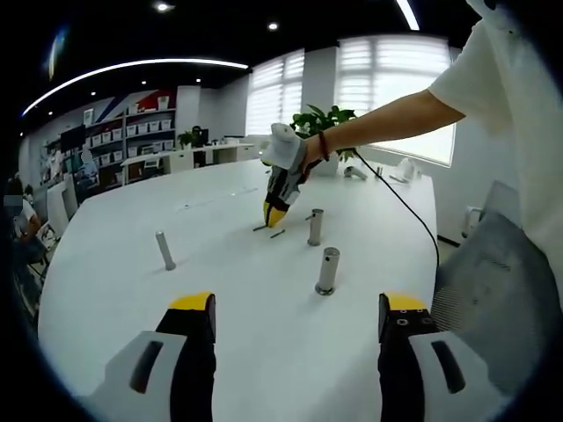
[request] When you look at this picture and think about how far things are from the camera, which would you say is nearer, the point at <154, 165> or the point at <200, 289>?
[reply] The point at <200, 289>.
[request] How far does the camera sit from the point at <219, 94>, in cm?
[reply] 448.5 cm.
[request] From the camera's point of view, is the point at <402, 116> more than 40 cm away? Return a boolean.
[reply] False
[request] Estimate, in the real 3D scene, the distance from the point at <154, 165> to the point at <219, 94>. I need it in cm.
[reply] 298.1 cm.
